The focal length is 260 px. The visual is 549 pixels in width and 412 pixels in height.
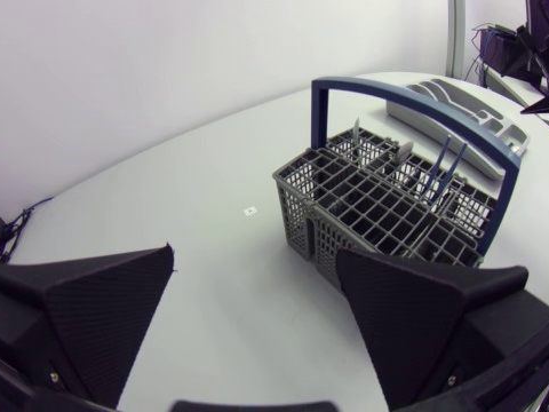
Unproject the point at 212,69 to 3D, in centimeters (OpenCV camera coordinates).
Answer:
(-16.0, -35.8, 59.9)

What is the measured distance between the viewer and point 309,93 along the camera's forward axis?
0.727 metres

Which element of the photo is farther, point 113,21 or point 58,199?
point 58,199

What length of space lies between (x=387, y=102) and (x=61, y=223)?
0.836 metres

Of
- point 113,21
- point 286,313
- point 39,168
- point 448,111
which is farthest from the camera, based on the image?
point 39,168

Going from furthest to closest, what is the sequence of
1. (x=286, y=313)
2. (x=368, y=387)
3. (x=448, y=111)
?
(x=286, y=313), (x=368, y=387), (x=448, y=111)

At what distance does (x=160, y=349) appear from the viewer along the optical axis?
0.862 ft

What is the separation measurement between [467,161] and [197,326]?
0.552 metres

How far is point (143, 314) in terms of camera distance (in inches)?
2.89

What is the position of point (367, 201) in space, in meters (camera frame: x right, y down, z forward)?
(0.090, -0.003, 0.240)

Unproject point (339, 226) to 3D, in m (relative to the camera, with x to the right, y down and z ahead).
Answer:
(0.056, 0.018, 0.220)

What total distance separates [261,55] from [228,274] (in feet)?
1.948

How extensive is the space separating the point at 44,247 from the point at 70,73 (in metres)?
0.416

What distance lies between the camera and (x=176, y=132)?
656 mm

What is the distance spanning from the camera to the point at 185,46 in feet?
1.730

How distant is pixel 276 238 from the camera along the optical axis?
369 mm

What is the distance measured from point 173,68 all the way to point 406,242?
0.626 metres

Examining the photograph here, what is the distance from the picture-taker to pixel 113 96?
50.8 centimetres

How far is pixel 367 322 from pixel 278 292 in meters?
0.241

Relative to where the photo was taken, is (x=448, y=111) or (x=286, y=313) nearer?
(x=448, y=111)

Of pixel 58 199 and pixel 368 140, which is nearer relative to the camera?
pixel 368 140

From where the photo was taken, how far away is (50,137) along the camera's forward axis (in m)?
0.466

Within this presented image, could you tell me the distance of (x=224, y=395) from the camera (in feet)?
0.726
